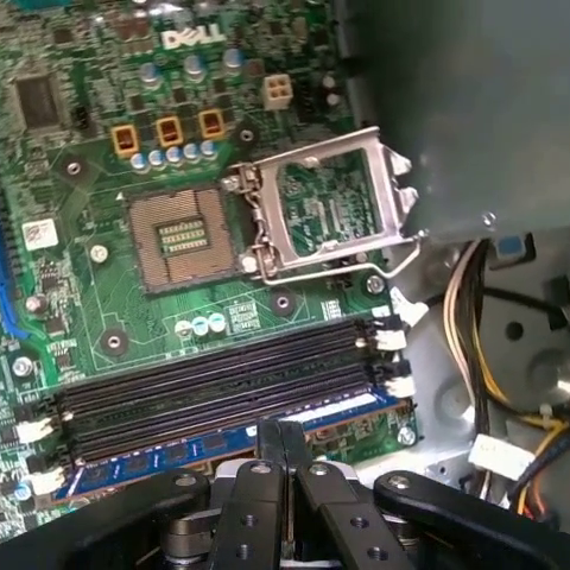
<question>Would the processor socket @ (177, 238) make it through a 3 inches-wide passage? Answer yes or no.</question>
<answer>Yes.</answer>
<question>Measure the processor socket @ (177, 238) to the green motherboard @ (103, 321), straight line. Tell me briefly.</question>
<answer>Just about 1.9 inches.</answer>
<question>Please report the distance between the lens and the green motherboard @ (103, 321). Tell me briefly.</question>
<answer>Roughly 7.9 inches.</answer>
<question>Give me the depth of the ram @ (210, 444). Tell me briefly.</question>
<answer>7.4 inches, roughly.</answer>
